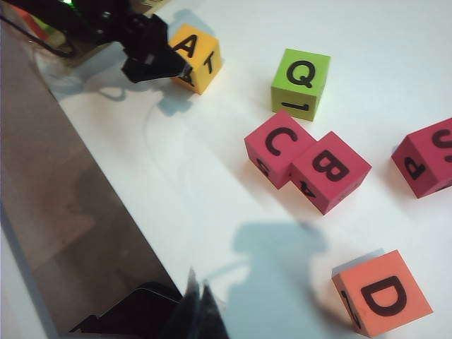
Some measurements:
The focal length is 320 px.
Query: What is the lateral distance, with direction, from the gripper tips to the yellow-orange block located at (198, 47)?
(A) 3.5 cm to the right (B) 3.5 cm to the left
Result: (B) 3.5 cm to the left
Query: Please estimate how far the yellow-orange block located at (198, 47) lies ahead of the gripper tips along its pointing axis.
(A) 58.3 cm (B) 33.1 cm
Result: (B) 33.1 cm
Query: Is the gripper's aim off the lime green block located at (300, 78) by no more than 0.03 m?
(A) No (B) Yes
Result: (A) No
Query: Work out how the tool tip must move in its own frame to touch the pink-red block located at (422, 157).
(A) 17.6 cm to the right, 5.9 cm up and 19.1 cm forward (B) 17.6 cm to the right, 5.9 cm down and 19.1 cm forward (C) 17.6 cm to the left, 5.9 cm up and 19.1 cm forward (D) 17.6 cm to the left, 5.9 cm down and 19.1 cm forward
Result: (B) 17.6 cm to the right, 5.9 cm down and 19.1 cm forward
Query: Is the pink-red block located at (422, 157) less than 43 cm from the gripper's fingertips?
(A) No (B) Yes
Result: (B) Yes
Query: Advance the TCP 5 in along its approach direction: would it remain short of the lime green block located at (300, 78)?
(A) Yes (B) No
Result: (A) Yes
